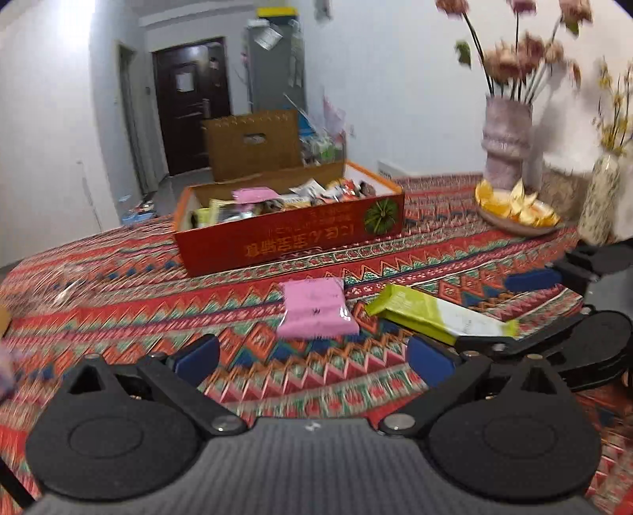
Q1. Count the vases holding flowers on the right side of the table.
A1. Two vases

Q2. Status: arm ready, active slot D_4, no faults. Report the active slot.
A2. The active slot is D_4.

Q3. Estimate the camera's range to the point at (x=371, y=272).
A3. 35.4 centimeters.

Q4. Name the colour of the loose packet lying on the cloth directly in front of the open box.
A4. The packet is pink.

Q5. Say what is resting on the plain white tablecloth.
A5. The tablecloth isn't plain white; it is mostly red with a multicoloured pattern, and it has an open box, loose packets, a plate and vases on it.

Q6. What is the distance between the camera and the dark door near (x=190, y=103)?
A6. 367.5 centimeters.

Q7. Is the point at (x=316, y=95) or the point at (x=344, y=62) the nearer one?
A7. The point at (x=344, y=62).

Q8. the depth at the table near (x=455, y=246)?
A8. 39.5 centimeters.

